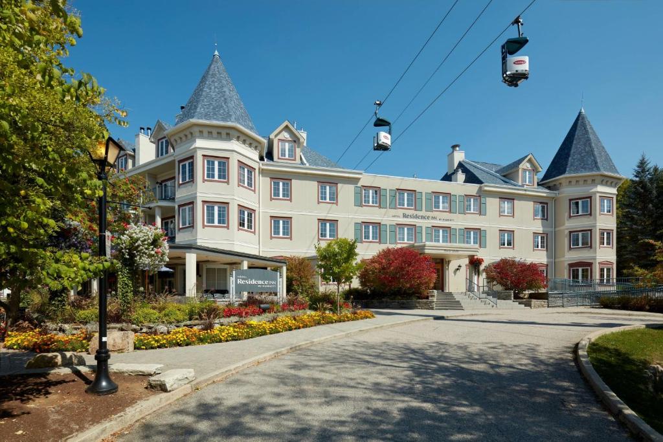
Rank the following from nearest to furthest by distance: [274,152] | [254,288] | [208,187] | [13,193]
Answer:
[13,193]
[254,288]
[208,187]
[274,152]

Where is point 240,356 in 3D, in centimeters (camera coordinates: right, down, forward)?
(-204, 304, 954)

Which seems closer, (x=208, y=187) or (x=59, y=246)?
(x=59, y=246)

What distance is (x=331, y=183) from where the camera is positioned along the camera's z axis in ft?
97.6

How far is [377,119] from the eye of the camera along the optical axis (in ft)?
51.5

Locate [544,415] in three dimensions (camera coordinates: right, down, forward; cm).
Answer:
(300, 275, 602)

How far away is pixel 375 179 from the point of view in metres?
31.0

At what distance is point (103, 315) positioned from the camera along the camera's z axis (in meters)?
6.91

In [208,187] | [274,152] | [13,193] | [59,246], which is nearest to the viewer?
[13,193]

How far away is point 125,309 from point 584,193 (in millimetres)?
33805

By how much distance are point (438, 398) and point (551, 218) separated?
108 ft

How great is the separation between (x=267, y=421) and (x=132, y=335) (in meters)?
6.49

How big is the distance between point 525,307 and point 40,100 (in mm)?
27125

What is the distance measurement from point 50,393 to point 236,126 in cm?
1953

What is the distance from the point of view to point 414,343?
38.9ft

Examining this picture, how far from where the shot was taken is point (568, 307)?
27141 mm

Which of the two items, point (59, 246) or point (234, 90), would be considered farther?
point (234, 90)

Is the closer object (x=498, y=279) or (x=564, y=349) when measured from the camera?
(x=564, y=349)

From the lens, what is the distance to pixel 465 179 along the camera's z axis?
37094 mm

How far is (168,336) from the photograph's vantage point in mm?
11523

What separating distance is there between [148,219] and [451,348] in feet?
78.1

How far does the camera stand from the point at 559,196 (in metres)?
35.1

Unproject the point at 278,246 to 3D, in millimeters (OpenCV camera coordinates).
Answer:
(-3466, 1681, 27672)
